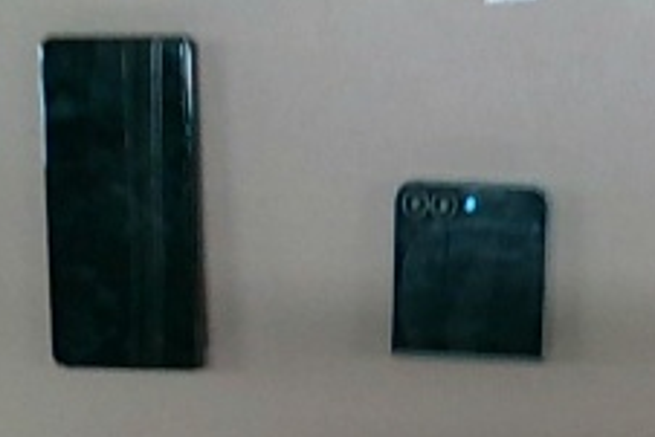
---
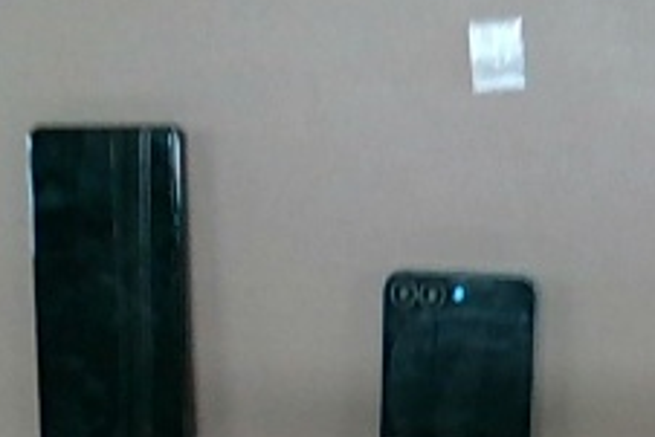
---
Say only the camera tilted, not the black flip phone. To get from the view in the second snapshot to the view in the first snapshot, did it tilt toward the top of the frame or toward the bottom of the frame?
toward the bottom of the frame

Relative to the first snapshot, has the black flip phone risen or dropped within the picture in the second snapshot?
dropped

